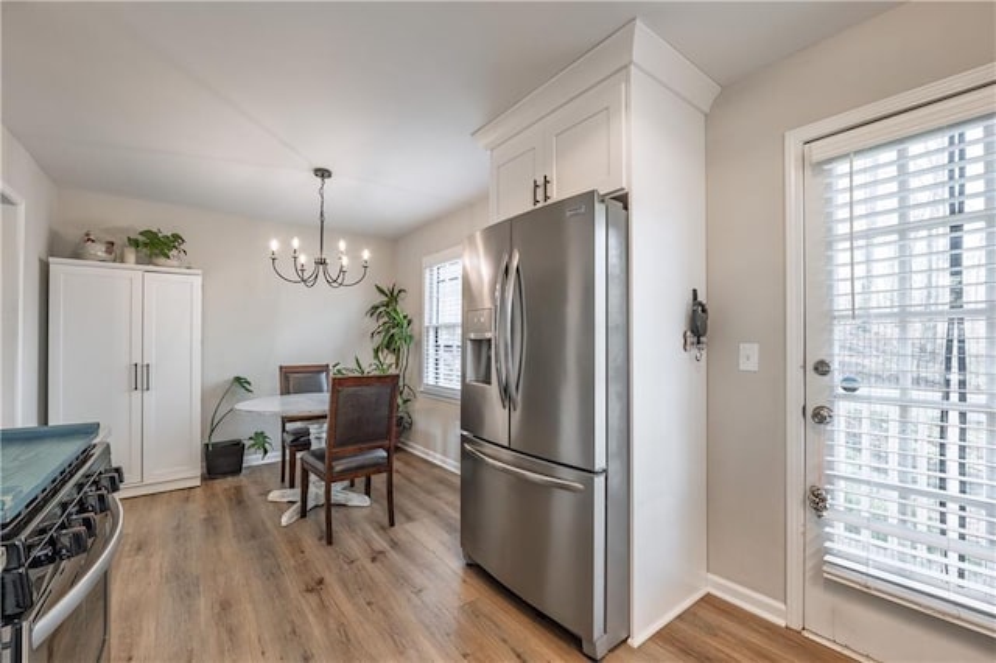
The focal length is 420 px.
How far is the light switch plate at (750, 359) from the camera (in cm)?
198.5
